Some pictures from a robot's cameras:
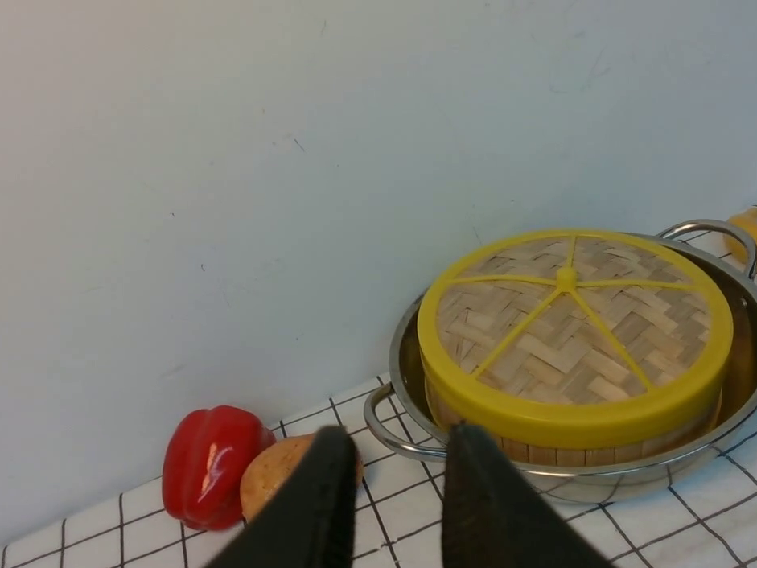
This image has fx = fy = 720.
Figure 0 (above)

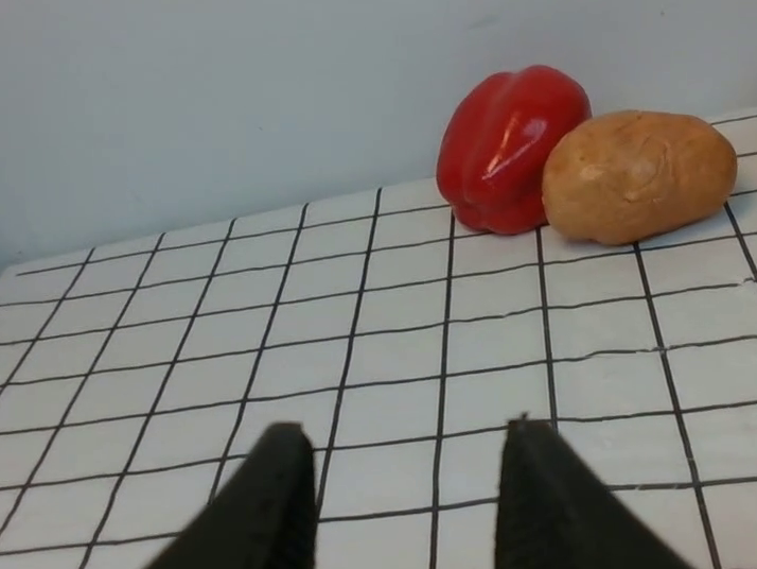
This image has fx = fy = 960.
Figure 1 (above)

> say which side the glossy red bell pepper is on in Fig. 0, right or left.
left
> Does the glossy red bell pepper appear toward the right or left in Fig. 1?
right
